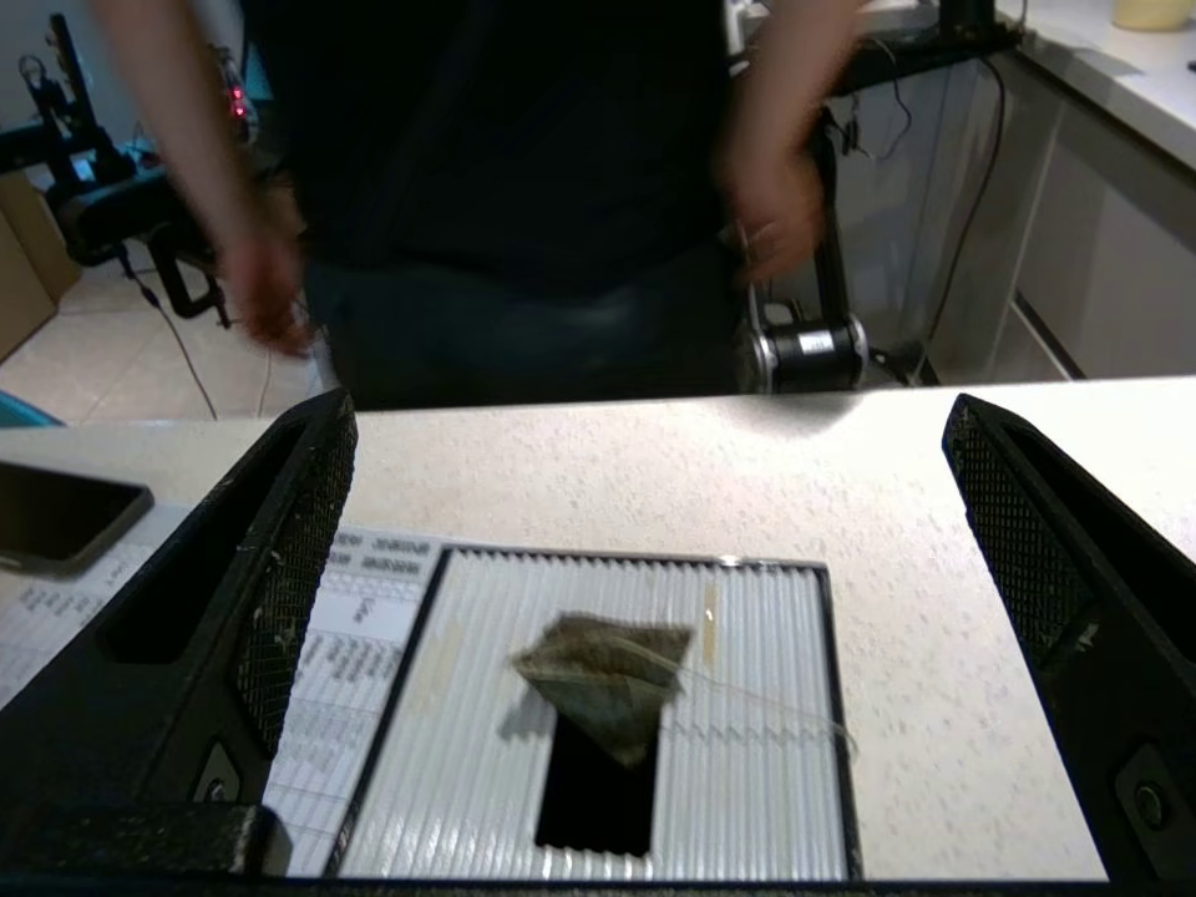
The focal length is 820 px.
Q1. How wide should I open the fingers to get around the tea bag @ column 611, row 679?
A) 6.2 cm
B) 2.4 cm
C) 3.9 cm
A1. C) 3.9 cm

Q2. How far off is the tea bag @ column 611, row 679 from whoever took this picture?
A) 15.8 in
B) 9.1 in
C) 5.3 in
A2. B) 9.1 in

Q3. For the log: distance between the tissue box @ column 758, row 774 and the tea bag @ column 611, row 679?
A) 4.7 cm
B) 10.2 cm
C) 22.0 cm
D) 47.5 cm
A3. A) 4.7 cm

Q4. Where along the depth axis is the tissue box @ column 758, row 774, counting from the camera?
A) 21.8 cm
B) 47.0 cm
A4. A) 21.8 cm

